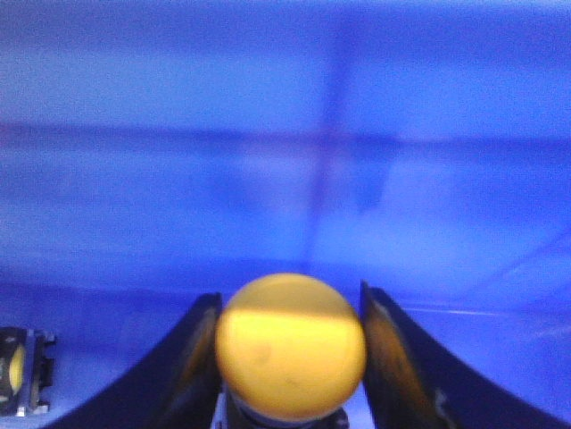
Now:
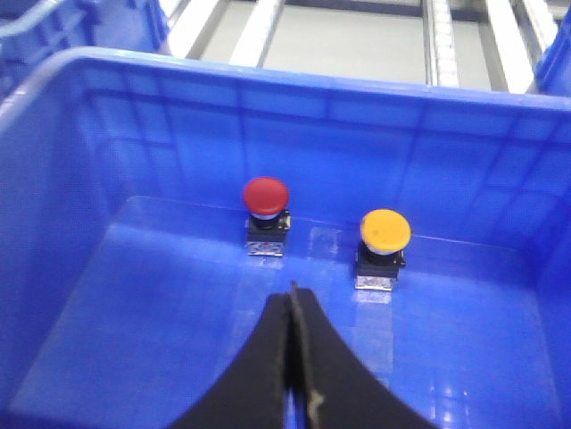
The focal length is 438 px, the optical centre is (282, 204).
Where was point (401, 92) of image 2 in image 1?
out of view
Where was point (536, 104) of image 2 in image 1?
out of view
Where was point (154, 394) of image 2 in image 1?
out of view
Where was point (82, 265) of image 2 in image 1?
out of view
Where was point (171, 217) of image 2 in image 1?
out of view
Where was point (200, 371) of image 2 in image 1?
out of view
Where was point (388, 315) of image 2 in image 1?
out of view
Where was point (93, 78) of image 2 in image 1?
out of view
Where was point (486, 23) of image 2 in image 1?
out of view
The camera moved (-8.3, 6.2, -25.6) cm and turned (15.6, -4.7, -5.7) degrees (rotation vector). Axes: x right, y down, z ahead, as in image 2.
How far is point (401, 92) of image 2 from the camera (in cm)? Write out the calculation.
In image 1: out of view, so can't triangulate
Depth by eye ~ 31.8 cm
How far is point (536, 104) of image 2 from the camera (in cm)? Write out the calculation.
In image 1: out of view, so can't triangulate
Depth by eye ~ 31.0 cm
